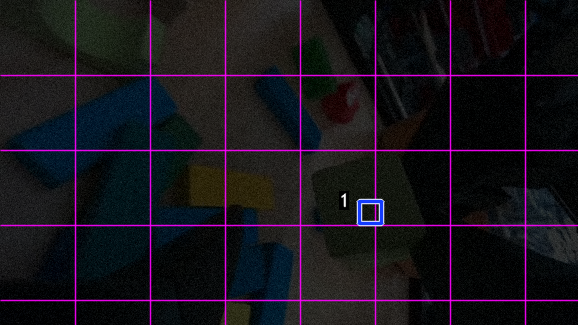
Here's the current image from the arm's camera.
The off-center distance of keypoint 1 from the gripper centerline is 1.3 cm right.
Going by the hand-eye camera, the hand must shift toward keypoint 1 up.
